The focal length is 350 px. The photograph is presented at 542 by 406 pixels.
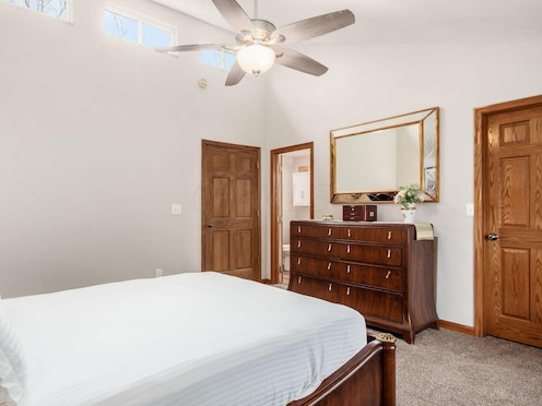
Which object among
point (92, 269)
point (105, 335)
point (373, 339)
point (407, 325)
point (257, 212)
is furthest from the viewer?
point (257, 212)

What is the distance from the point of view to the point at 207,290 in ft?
6.87

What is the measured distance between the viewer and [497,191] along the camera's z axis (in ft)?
10.5

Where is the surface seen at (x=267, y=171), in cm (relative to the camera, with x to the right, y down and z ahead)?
(-6, -48, 531)

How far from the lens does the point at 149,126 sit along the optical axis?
405 cm

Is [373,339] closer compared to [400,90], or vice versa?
[373,339]

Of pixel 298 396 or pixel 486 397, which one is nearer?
pixel 298 396

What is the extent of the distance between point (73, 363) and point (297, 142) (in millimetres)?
4096

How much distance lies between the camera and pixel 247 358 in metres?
1.27

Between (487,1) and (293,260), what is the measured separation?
2.95 m

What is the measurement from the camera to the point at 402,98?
3.74 metres

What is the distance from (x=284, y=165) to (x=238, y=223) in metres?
2.22

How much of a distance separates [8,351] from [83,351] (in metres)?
0.28

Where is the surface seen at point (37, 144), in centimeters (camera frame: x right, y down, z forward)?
(-225, -56, 328)

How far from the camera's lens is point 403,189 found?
3.47 m

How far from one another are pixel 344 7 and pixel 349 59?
1.24 meters

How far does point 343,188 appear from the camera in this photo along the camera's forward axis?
4306 mm

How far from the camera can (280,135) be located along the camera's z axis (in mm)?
5104

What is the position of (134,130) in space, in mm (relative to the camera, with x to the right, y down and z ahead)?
(-1562, -834, 3937)

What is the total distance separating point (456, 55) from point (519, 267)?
202cm

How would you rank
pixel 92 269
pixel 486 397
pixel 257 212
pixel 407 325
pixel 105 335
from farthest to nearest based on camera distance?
pixel 257 212 > pixel 92 269 > pixel 407 325 > pixel 486 397 > pixel 105 335

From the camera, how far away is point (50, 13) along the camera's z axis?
3.38 meters

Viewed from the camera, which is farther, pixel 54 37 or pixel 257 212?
pixel 257 212
